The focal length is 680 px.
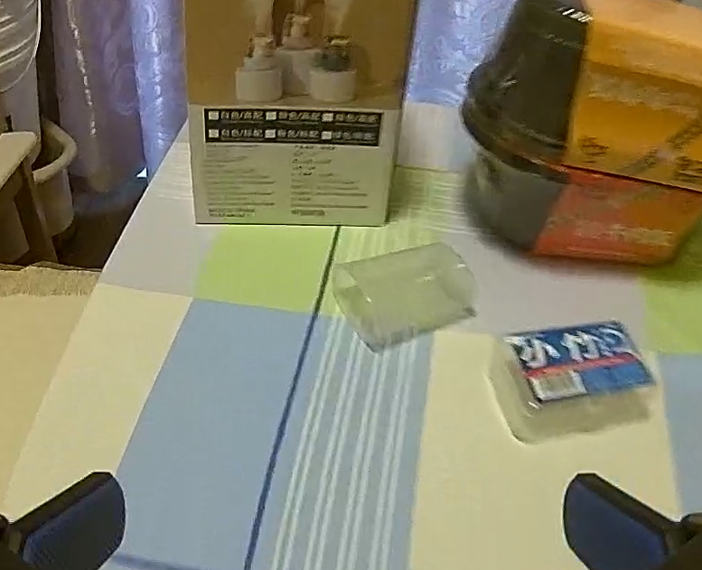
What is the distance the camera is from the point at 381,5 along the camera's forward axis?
354 mm

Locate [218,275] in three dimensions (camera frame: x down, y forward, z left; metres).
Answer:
(-0.006, 0.416, 0.083)

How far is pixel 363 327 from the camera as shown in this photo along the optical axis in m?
0.394

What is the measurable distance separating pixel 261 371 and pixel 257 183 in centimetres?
13.2

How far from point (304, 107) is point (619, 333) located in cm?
22.7

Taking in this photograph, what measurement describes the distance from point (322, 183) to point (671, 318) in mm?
250

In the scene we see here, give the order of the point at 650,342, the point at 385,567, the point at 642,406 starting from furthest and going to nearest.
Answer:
the point at 650,342 > the point at 642,406 > the point at 385,567

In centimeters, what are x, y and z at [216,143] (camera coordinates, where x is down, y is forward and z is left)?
(-8.9, 40.8, 8.3)

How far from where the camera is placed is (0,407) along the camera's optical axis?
0.643 metres

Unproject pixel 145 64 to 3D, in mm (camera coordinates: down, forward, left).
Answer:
(-506, 1435, 465)

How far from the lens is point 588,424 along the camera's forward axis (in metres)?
0.353

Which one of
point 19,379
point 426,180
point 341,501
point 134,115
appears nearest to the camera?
point 341,501

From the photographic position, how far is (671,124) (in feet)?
1.172

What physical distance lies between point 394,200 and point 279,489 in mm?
245

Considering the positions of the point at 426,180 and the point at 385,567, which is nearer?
the point at 385,567

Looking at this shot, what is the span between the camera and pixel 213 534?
291 millimetres

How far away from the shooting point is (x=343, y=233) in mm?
456

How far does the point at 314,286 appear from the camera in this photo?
417mm

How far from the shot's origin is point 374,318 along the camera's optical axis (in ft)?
1.316

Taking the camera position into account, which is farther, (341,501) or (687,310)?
(687,310)

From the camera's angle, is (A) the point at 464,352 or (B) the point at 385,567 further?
(A) the point at 464,352

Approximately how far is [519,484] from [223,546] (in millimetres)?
149

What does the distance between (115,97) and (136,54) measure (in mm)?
132
